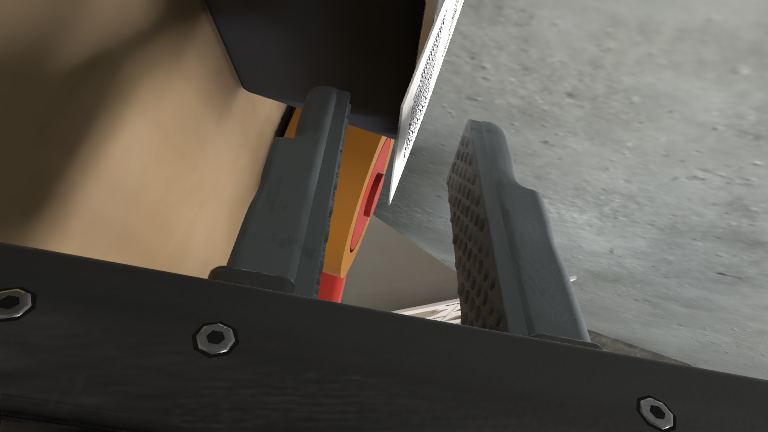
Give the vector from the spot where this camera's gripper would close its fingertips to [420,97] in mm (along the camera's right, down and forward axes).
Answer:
(6, -13, 11)

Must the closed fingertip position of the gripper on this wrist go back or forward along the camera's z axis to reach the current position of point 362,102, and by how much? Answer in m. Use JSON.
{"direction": "forward", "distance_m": 0.051}

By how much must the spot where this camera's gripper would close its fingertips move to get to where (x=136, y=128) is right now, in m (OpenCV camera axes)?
(-0.077, -0.004, 0.013)

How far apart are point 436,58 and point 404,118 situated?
4.2 centimetres

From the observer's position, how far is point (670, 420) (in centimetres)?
6.4

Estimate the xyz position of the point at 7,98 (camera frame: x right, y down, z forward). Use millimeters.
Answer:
(-76, -24, 113)

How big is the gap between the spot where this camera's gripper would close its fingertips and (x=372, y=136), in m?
0.146

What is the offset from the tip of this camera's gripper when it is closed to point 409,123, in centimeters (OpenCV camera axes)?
(0.3, -0.5, 0.6)

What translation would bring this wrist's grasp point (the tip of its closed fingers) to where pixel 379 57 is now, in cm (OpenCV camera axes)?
(-0.6, -2.7, 1.9)

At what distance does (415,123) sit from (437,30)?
0.142ft

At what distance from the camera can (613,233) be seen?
0.752 meters

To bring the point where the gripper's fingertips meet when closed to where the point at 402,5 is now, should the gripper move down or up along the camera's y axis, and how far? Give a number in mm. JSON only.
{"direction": "up", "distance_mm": 32}

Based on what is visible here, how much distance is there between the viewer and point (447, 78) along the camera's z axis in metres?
0.542

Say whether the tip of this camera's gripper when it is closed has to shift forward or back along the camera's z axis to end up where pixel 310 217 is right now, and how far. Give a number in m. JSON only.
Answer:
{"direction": "back", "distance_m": 0.051}

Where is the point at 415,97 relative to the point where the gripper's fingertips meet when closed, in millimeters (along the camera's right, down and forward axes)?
(4, -10, -5)

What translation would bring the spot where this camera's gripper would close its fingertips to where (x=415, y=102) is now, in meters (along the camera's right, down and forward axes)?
(0.004, -0.009, 0.001)

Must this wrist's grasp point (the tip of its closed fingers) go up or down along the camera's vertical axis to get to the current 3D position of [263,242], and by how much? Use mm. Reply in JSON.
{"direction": "down", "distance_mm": 25}

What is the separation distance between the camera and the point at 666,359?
130.2 centimetres

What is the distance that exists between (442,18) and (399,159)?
1.69 inches

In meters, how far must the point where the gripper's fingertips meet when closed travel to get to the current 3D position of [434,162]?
0.585
